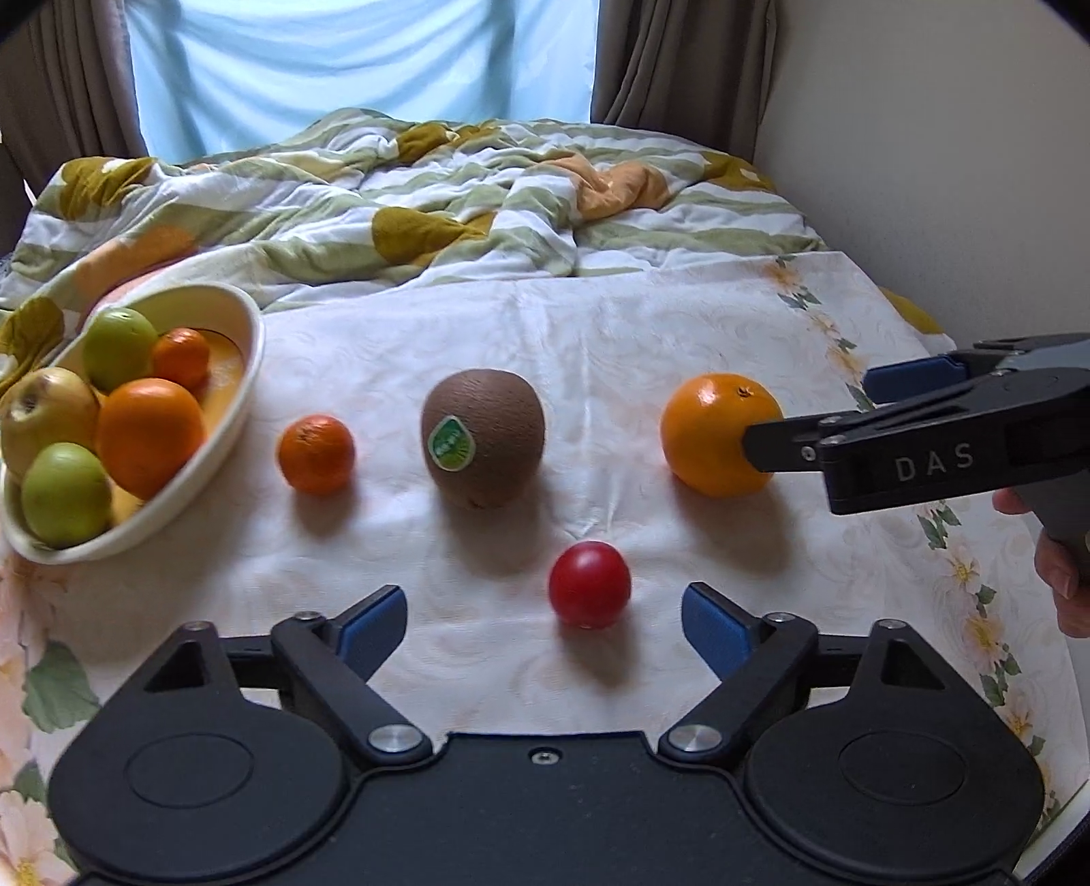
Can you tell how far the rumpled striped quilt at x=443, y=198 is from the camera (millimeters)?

729 millimeters, roughly.

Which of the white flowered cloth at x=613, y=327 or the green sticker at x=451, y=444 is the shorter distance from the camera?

The green sticker is closer.

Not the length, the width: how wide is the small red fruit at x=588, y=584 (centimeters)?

Somewhere near 3.0 centimeters.

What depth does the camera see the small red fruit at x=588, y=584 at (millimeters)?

Its depth is about 173 millimeters.

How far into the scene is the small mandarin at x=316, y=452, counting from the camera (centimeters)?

About 19.4 centimeters from the camera.

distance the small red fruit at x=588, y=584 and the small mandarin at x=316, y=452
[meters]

0.120 meters

